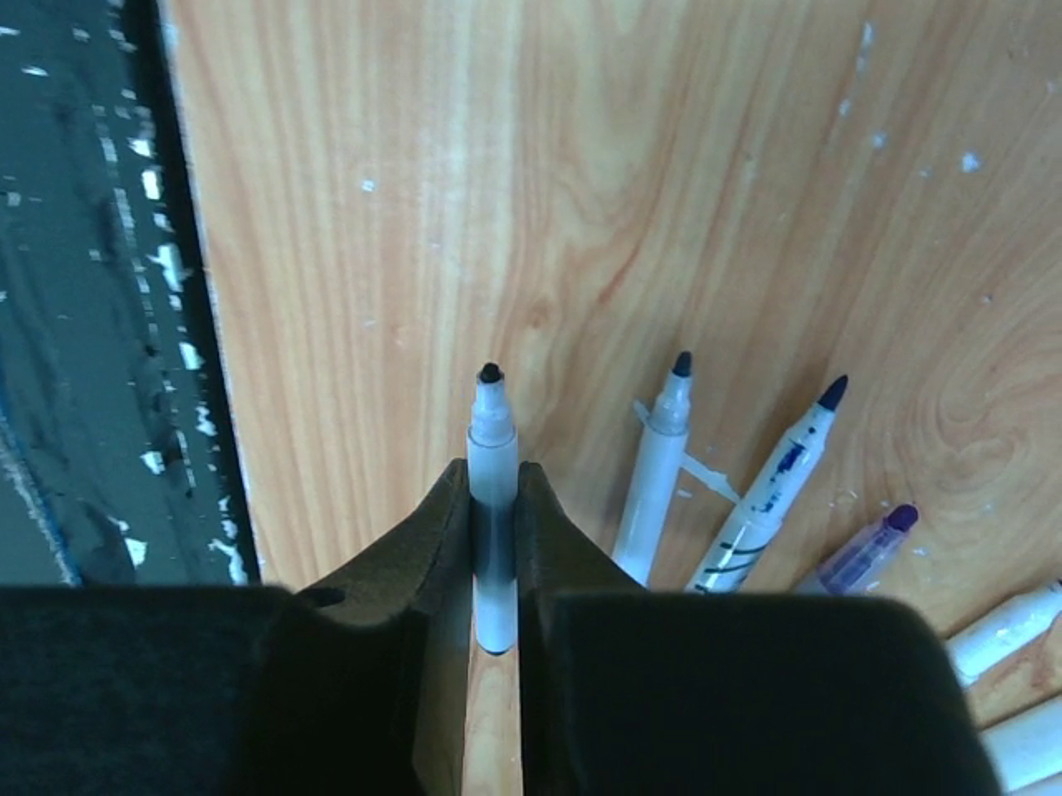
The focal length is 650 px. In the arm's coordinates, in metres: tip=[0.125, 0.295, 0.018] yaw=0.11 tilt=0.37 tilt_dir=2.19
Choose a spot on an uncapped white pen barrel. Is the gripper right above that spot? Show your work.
Uncapped white pen barrel: at (492, 435)
Where the gripper would land: (502, 466)
Gap right in the picture ≈ 0.003 m
Gap up in the picture ≈ 0.025 m
Picture right, in the arm's axes = (cos(yaw), sin(yaw)) = (cos(0.11), sin(0.11)) = (0.994, 0.110)
Picture up, in the arm's axes = (-sin(yaw), cos(yaw)) = (-0.110, 0.994)
Move = gap right × picture right + gap up × picture up = 0.003 × (0.994, 0.110) + 0.025 × (-0.110, 0.994) = (0.000, 0.025) m
Goal = tip + move = (0.125, 0.295) + (0.000, 0.025) = (0.125, 0.320) m
Distance to move = √(0.000² + 0.025²) = 0.025 m
Lined up (within 0.02 m)? 0.025 ≥ 0.02, so no
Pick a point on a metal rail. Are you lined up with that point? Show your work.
Metal rail: at (83, 332)
Where the gripper would land: (502, 466)
Gap right in the picture ≈ -0.107 m
Gap up in the picture ≈ 0.025 m
Picture right, in the arm's axes = (cos(yaw), sin(yaw)) = (cos(0.11), sin(0.11)) = (0.994, 0.110)
Picture up, in the arm's axes = (-sin(yaw), cos(yaw)) = (-0.110, 0.994)
Move = gap right × picture right + gap up × picture up = -0.107 × (0.994, 0.110) + 0.025 × (-0.110, 0.994) = (-0.109, 0.013) m
Goal = tip + move = (0.125, 0.295) + (-0.109, 0.013) = (0.016, 0.308) m
Distance to move = √((-0.109)² + 0.013²) = 0.110 m
Lined up (within 0.02 m)? 0.110 ≥ 0.02, so no
